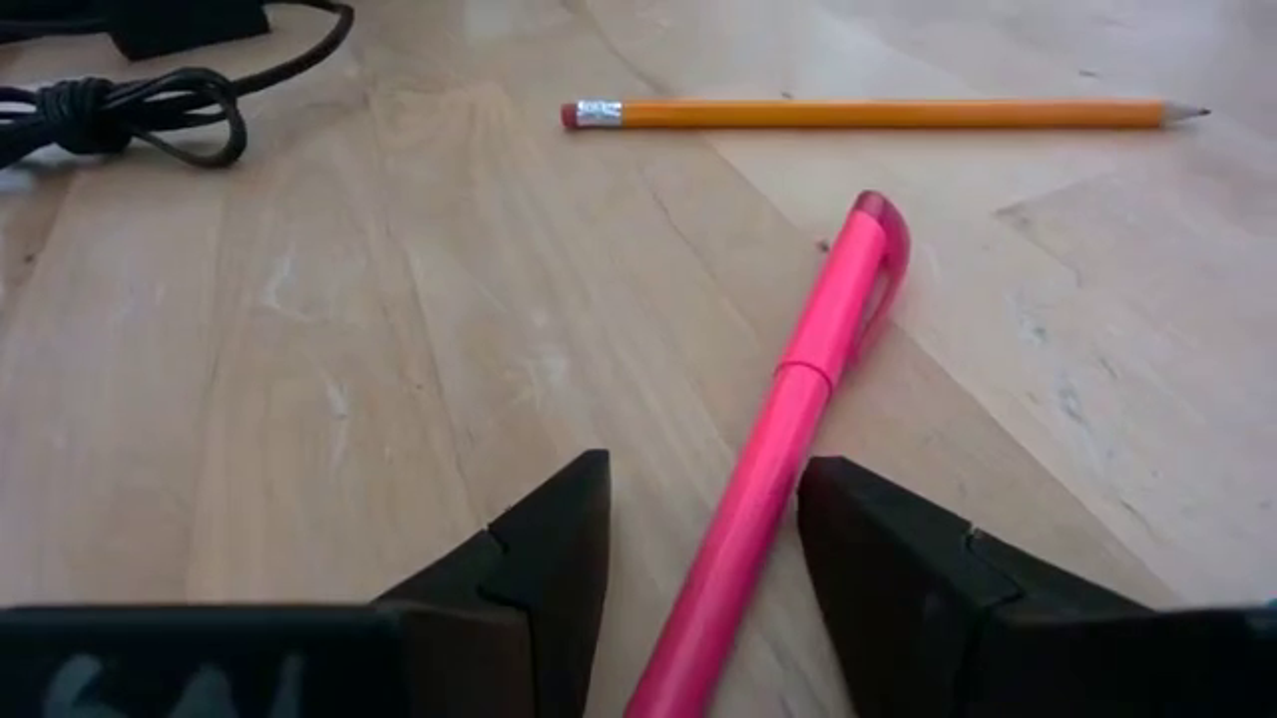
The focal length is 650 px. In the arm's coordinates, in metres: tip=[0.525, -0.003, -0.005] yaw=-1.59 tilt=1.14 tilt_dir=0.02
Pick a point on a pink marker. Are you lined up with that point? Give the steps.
Pink marker: at (801, 379)
Spot straight below the gripper: (704, 471)
Error right in the image ≈ 0.018 m
Error up in the image ≈ 0.012 m
Image right, in the arm's axes = (cos(yaw), sin(yaw)) = (cos(-1.59), sin(-1.59)) = (-0.019, -1.000)
Image up, in the arm's axes = (-sin(yaw), cos(yaw)) = (1.000, -0.019)
Move = error right × image right + error up × image up = 0.018 × (-0.019, -1.000) + 0.012 × (1.000, -0.019) = (0.012, -0.018) m
Target = tip + move = (0.525, -0.003) + (0.012, -0.018) = (0.537, -0.021) m
Distance to move = √(0.012² + (-0.018)²) = 0.022 m
Lined up (within 0.02 m)? 0.022 ≥ 0.02, so no
